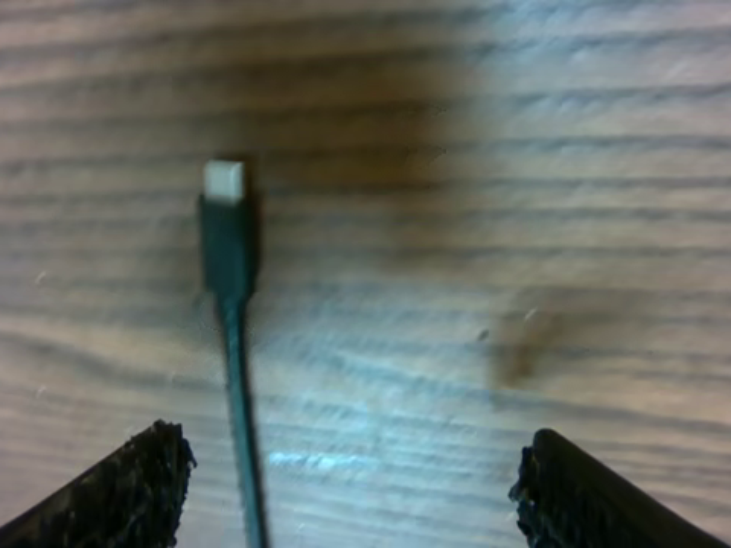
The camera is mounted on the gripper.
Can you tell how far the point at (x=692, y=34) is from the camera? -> 86 millimeters
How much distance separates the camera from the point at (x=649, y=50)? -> 88 millimeters
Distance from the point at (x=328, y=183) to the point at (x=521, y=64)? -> 42 millimeters
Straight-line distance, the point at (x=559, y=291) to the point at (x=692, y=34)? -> 52 millimeters
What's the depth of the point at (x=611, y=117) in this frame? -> 92 millimeters
